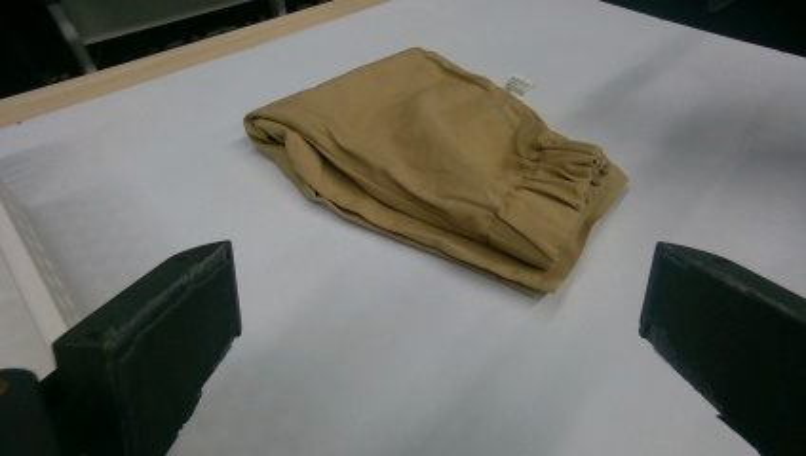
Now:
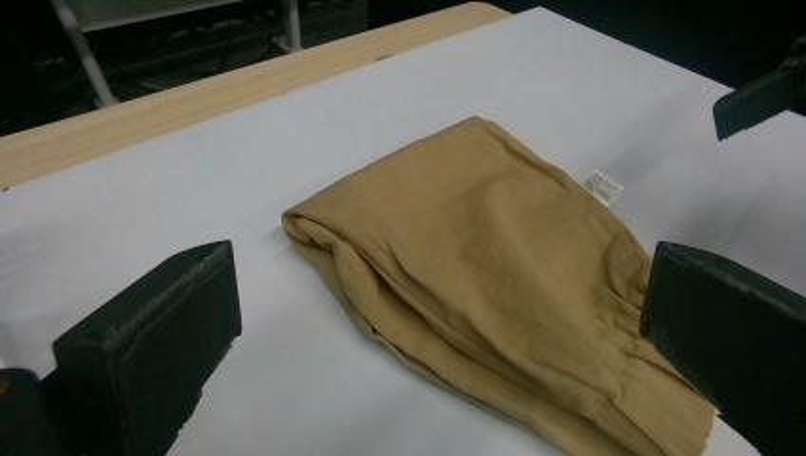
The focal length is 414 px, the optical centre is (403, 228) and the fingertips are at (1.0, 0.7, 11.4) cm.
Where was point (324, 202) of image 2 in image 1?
[277, 105]
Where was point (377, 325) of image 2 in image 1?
[319, 189]
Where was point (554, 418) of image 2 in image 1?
[459, 242]
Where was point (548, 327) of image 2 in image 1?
[451, 171]
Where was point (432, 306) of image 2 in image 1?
[362, 170]
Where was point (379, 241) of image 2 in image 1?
[319, 126]
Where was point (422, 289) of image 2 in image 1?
[353, 157]
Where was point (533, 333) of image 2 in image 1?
[440, 178]
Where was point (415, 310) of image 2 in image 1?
[350, 177]
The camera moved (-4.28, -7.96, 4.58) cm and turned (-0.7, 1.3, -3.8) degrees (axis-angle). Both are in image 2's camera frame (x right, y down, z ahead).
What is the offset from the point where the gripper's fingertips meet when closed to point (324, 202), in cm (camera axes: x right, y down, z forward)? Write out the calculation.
Same point in image 1: (277, 105)
Lens distortion: small
Without the rotation = (277, 105) rotated by (0.7, -1.3, 3.8) degrees = (275, 90)
Parallax in y = 90 - 202 = -112 px
Pixels from centre = 90 - 228 = -138 px
Depth = (focal length × move down - pixels from centre × move ahead) / parallax = (414 × (-7.96) - (-138) × 4.58) / (-112) = (-3295.44 - (-632.04)) / (-112) = -2663.4 / (-112) = 23.8 cm
Right of the camera = (x - centre x) × depth / focal length = (324 - 403) × 23.8 / 414 = -4.5 cm
Down from the camera = (y - centre y) × depth / focal length = (202 - 228) × 23.8 / 414 = -1.5 cm
Offset = (right, down, depth) - fingertips = (-4.5, -1.5, 23.8) - (1.0, 0.7, 11.4) = (-5.5, -2.2, 12.4) cm
If I closed now, would that point be between the fingertips? no
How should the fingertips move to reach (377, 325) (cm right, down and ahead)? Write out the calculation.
Same point in image 1: (319, 189)
Lens distortion: small
Without the rotation = (319, 189) rotated by (0.7, -1.3, 3.8) degrees = (312, 178)
Parallax in y = 178 - 325 = -147 px
Pixels from centre = 178 - 228 = -50 px
Depth = (focal length × move down - pixels from centre × move ahead) / parallax = (414 × (-7.96) - (-50) × 4.58) / (-147) = (-3295.44 - (-229)) / (-147) = -3066.44 / (-147) = 20.9 cm
Right of the camera = (x - centre x) × depth / focal length = (377 - 403) × 20.9 / 414 = -1.3 cm
Down from the camera = (y - centre y) × depth / focal length = (325 - 228) × 20.9 / 414 = 4.9 cm
Offset = (right, down, depth) - fingertips = (-1.3, 4.9, 20.9) - (1.0, 0.7, 11.4) = (-2.3, 4.2, 9.5) cm
If I closed now, would that point be between the fingertips? no
